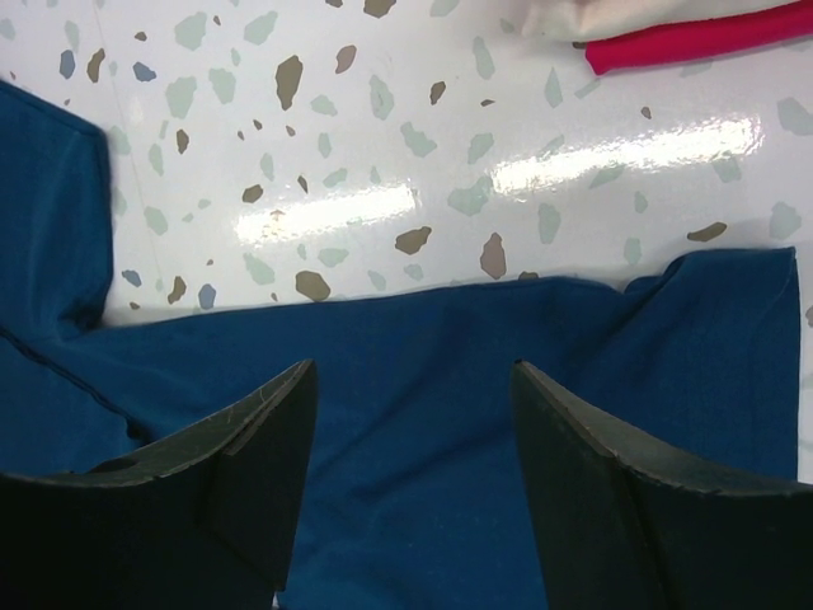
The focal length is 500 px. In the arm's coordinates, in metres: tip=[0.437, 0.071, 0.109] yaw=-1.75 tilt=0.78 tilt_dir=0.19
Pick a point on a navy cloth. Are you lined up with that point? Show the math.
Navy cloth: at (416, 521)
Where the gripper would land, going straight down: (479, 321)
Gap right in the picture ≈ -0.033 m
Gap up in the picture ≈ -0.112 m
Picture right, in the arm's axes = (cos(yaw), sin(yaw)) = (cos(-1.75), sin(-1.75)) = (-0.178, -0.984)
Picture up, in the arm's axes = (-sin(yaw), cos(yaw)) = (0.984, -0.178)
Move = gap right × picture right + gap up × picture up = -0.033 × (-0.178, -0.984) + (-0.112) × (0.984, -0.178) = (-0.104, 0.052) m
New position = tip + move = (0.437, 0.071) + (-0.104, 0.052) = (0.333, 0.123) m
Length of the move = √((-0.104)² + 0.052²) = 0.116 m
Lined up (within 0.02 m)? 0.116 ≥ 0.02, so no
